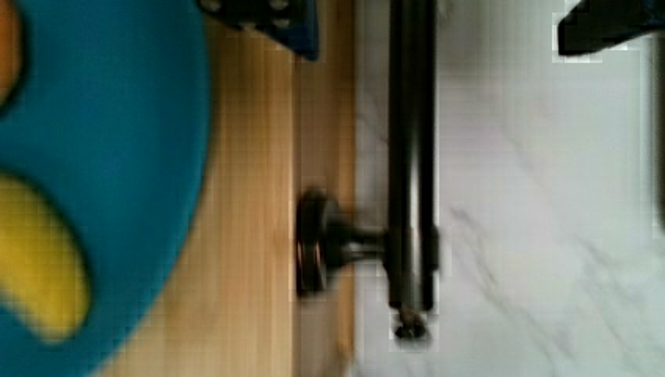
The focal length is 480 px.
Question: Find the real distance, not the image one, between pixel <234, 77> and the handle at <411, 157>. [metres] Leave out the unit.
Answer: 0.081

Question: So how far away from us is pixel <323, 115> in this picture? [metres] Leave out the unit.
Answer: 0.247

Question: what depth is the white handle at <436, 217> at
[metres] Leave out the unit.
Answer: White handle not found

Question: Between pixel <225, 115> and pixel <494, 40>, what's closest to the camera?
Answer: pixel <225, 115>

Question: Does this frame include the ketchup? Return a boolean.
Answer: False

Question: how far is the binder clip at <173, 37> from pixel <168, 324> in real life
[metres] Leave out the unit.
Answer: No binder clip in view

